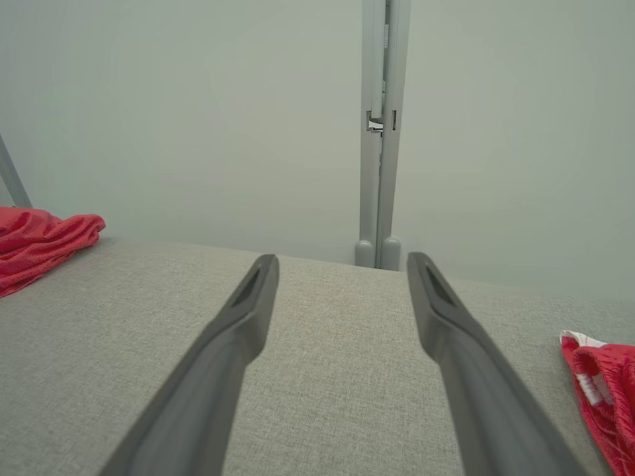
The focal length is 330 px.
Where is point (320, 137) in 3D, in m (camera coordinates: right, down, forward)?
(0.005, -0.188, 0.610)

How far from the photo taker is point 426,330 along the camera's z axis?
84 millimetres

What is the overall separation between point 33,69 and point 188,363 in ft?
3.16

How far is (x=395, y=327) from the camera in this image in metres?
0.28

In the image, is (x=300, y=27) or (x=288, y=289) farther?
(x=300, y=27)

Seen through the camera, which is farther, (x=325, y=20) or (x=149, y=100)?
(x=149, y=100)

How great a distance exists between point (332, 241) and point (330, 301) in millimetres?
392

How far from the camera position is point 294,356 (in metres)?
0.25

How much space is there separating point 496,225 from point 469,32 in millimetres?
337

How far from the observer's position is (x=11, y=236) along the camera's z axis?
0.35m

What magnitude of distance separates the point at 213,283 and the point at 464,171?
0.47m

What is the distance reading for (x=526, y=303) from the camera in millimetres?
311

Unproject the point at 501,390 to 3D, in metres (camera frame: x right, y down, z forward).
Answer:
(0.036, 0.030, 0.061)

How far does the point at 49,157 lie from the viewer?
0.81m

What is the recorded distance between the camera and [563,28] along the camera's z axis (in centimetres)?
44.8

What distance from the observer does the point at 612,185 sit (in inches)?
20.53

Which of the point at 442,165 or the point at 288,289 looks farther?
the point at 442,165

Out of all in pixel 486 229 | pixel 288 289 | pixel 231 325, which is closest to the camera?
pixel 231 325

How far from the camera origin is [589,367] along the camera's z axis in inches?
8.01

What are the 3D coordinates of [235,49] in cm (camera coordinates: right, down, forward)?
(-14.6, -33.8, 57.8)

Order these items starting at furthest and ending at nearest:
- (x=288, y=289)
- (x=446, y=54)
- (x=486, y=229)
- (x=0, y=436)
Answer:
(x=486, y=229)
(x=446, y=54)
(x=288, y=289)
(x=0, y=436)

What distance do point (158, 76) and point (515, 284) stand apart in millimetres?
831

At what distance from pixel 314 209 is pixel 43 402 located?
52.1 cm
